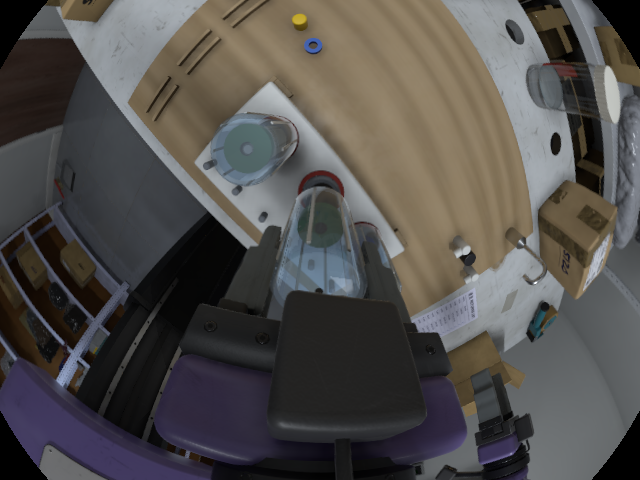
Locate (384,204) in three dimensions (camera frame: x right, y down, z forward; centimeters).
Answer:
(9.4, -5.2, 30.7)

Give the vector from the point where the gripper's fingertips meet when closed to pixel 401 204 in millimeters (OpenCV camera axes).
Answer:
(121, -60, 148)

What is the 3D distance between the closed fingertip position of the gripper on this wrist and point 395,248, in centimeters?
19.3

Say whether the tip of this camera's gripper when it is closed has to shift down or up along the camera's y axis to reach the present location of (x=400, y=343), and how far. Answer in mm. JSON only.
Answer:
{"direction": "down", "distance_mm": 17}

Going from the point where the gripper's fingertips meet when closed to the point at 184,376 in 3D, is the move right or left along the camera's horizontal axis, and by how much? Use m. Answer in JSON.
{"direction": "left", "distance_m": 0.037}

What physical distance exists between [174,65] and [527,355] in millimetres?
2134

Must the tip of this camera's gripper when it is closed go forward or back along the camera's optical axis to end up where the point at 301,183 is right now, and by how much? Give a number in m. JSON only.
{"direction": "forward", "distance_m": 0.106}

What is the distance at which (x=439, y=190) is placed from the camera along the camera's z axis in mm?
292

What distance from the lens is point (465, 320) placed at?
18.66 inches

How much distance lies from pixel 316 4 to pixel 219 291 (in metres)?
0.67

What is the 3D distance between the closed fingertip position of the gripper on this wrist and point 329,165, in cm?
13.9

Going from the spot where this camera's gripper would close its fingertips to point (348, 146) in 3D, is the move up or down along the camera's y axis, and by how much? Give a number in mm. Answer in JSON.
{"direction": "up", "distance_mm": 130}

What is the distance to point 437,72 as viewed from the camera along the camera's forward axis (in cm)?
20.3

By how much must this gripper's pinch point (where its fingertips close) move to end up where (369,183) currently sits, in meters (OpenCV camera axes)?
(0.069, -0.086, 0.134)

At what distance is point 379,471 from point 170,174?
4.567 ft

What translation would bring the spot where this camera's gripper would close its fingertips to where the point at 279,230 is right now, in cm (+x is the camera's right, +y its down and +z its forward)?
(-2.6, -1.4, -1.5)

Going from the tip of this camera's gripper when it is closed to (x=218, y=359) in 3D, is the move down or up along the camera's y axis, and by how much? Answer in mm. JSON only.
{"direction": "down", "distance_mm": 28}

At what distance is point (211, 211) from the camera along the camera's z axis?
32.9 centimetres

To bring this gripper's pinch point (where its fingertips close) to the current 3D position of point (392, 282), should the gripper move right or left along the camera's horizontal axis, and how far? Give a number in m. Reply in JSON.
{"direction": "right", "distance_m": 0.041}

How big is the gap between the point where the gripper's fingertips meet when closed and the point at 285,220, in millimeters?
148
